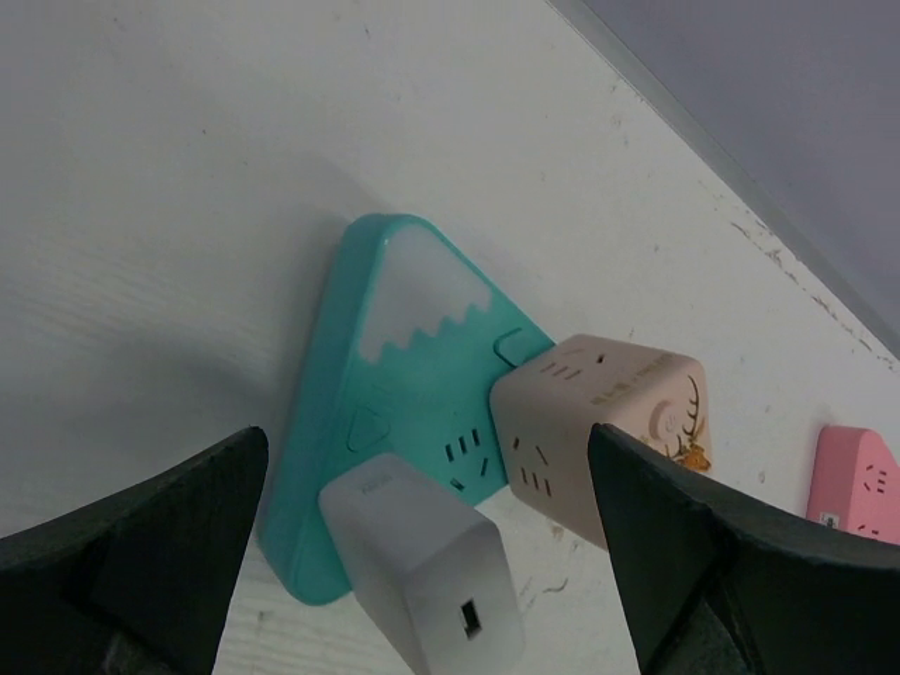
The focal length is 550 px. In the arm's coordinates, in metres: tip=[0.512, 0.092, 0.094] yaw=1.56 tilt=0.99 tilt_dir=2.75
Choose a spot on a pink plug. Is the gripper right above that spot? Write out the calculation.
Pink plug: at (854, 492)
Where the gripper would land: (375, 420)
Error right in the picture: about 0.356 m
Error up in the picture: about -0.068 m
Picture right, in the arm's axes = (cos(yaw), sin(yaw)) = (cos(1.56), sin(1.56)) = (0.011, 1.000)
Picture up, in the arm's axes = (-sin(yaw), cos(yaw)) = (-1.000, 0.011)
Move = error right * picture right + error up * picture up = 0.356 * (0.011, 1.000) + (-0.068) * (-1.000, 0.011) = (0.072, 0.355) m
Target = tip + move = (0.512, 0.092) + (0.072, 0.355) = (0.584, 0.447) m
Distance to move = sqrt(0.072^2 + 0.355^2) = 0.362 m
Lined up (within 0.02 m)? 0.362 >= 0.02, so no
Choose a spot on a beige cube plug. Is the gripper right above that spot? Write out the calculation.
Beige cube plug: at (641, 390)
Where the gripper would land: (375, 420)
Error right in the picture: about 0.071 m
Error up in the picture: about 0.010 m
Picture right, in the arm's axes = (cos(yaw), sin(yaw)) = (cos(1.56), sin(1.56)) = (0.011, 1.000)
Picture up, in the arm's axes = (-sin(yaw), cos(yaw)) = (-1.000, 0.011)
Move = error right * picture right + error up * picture up = 0.071 * (0.011, 1.000) + 0.010 * (-1.000, 0.011) = (-0.009, 0.071) m
Target = tip + move = (0.512, 0.092) + (-0.009, 0.071) = (0.503, 0.163) m
Distance to move = sqrt((-0.009)^2 + 0.071^2) = 0.072 m
Lined up (within 0.02 m)? 0.072 >= 0.02, so no
